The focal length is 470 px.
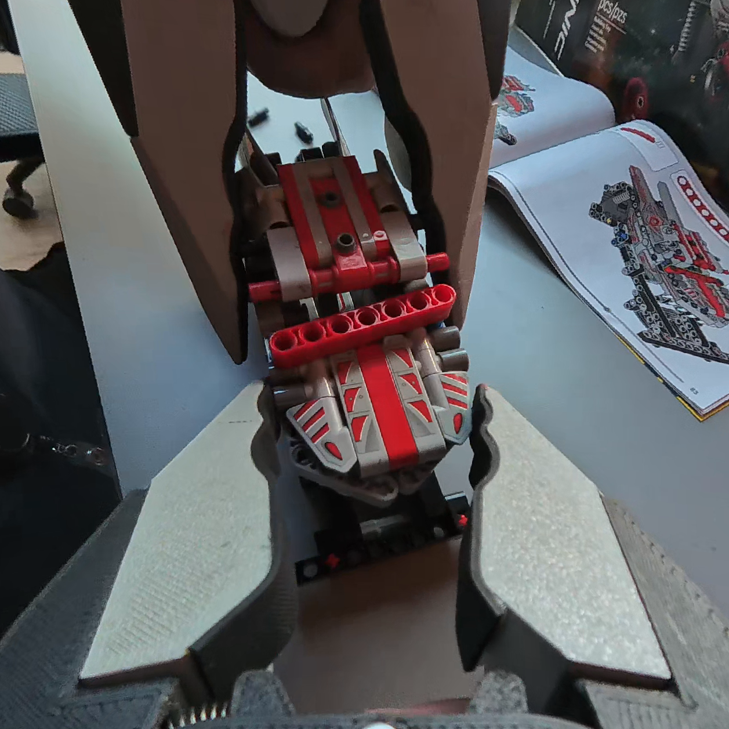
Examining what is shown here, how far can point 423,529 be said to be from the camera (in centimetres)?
16.6

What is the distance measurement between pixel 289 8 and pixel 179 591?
6.39 inches

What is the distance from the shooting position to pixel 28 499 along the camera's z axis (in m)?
0.197

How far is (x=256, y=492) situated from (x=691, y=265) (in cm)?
28.7

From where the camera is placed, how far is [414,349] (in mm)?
138

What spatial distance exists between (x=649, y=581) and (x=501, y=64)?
0.131 meters

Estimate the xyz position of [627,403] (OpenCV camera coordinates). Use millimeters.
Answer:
(123, 21, 215)

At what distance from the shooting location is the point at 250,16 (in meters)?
0.160

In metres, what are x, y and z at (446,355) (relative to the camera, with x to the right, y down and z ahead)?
(0.024, -0.001, 0.138)

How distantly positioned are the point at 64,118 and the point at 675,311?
0.380 m

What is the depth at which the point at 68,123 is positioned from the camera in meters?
0.322

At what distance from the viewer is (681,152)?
1.044 feet

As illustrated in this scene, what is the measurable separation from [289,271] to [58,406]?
16.8 centimetres

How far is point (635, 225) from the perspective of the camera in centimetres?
28.3

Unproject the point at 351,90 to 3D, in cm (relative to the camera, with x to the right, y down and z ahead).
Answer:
(-0.4, -9.2, 18.0)

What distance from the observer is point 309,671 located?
144 millimetres

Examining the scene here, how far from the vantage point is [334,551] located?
0.162 m
